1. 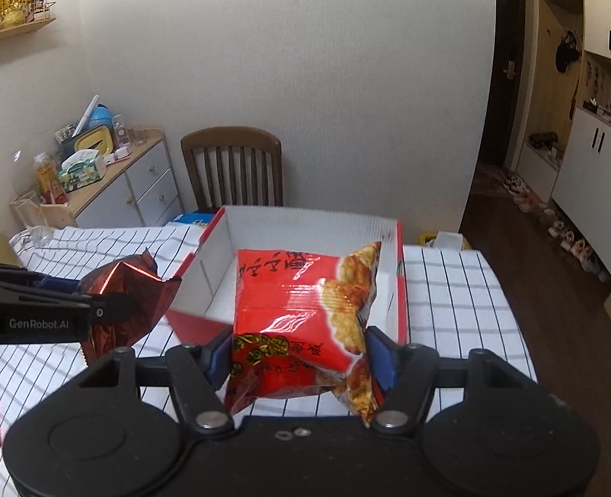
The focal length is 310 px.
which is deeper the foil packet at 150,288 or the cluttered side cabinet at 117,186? The cluttered side cabinet.
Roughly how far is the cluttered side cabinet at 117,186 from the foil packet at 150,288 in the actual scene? Roughly 87.3 centimeters.
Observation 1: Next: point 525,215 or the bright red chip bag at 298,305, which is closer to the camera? The bright red chip bag at 298,305.
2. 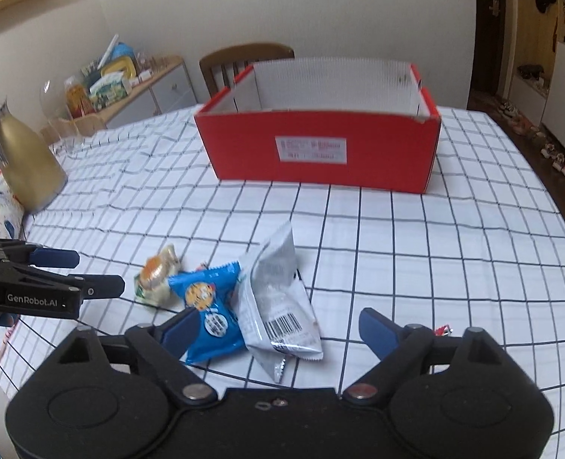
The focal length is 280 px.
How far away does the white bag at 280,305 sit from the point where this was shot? Roughly 21.8 centimeters.
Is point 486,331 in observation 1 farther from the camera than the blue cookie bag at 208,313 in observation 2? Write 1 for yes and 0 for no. 1
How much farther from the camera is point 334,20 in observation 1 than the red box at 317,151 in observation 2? 50.5 centimeters.
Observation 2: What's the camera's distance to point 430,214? Roughly 29.0 centimeters.
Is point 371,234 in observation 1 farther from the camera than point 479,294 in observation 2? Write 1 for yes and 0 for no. 1
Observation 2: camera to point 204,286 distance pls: Roughly 22.4 centimeters.
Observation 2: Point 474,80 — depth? Roughly 204.6 centimeters.
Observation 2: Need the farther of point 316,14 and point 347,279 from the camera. Point 316,14.
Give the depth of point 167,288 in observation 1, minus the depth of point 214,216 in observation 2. -13.2 centimeters.
